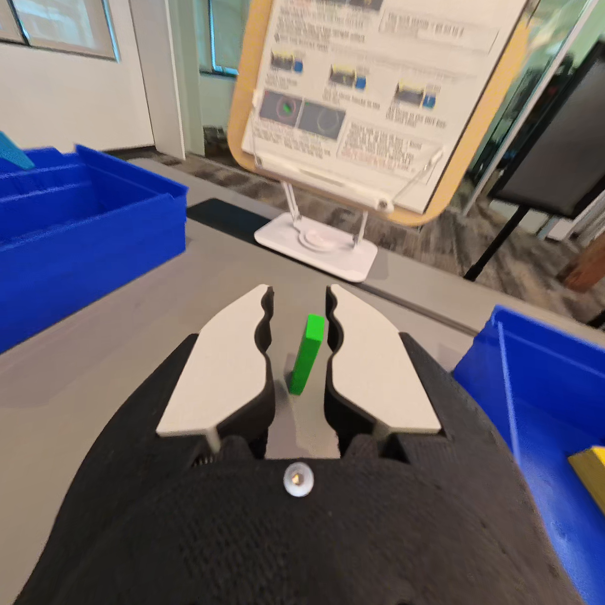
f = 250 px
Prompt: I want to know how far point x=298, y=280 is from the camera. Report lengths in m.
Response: Roughly 0.41 meters from the viewpoint.

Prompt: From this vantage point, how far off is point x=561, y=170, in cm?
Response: 63 centimeters or so.

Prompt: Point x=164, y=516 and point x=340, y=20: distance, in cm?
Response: Best guess: 47 centimeters.

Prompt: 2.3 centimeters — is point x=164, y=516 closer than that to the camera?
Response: no

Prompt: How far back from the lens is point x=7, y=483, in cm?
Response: Looks like 18 centimeters.

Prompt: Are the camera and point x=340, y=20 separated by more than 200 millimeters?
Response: yes

